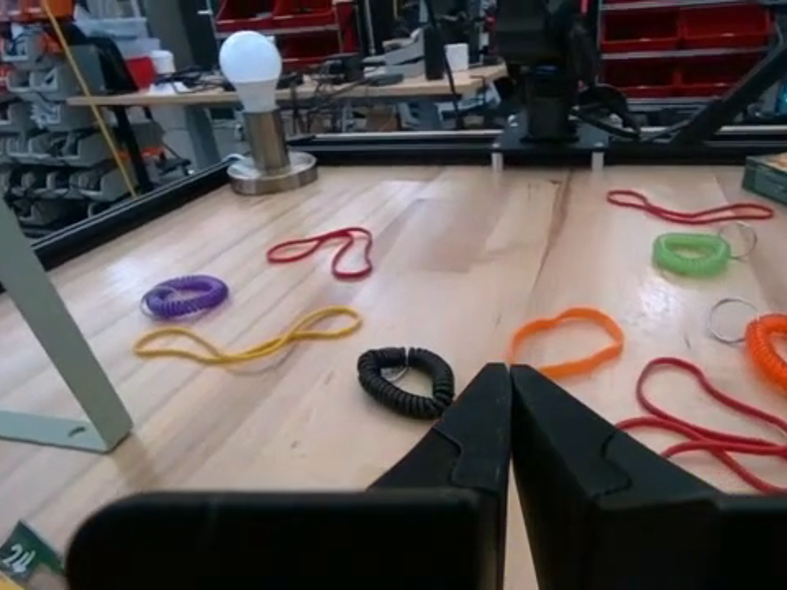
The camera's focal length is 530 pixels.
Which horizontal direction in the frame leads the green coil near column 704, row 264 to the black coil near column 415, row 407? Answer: left
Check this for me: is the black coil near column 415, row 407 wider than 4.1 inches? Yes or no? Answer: no
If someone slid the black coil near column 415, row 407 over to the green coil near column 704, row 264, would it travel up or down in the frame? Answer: up
